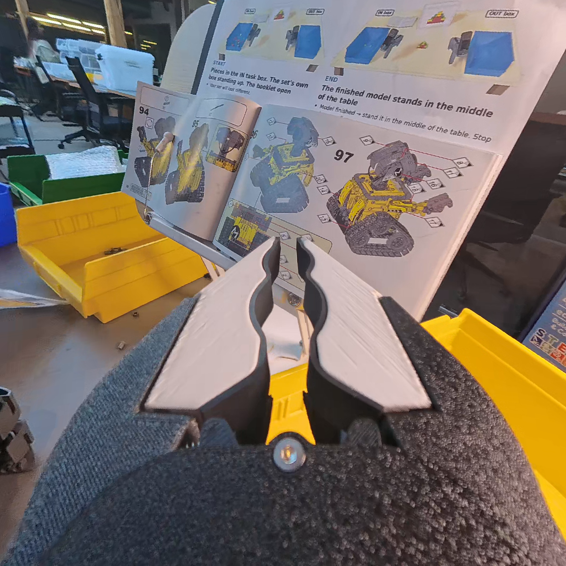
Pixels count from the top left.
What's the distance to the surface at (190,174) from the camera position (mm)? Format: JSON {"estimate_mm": 267}
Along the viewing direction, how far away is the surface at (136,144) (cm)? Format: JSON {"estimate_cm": 33.4}
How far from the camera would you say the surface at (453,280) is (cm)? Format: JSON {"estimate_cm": 187.7}
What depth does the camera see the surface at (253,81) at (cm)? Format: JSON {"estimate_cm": 24.7}
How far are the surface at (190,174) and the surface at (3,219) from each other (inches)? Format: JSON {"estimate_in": 18.2}
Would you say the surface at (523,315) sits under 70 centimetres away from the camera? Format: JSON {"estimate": false}
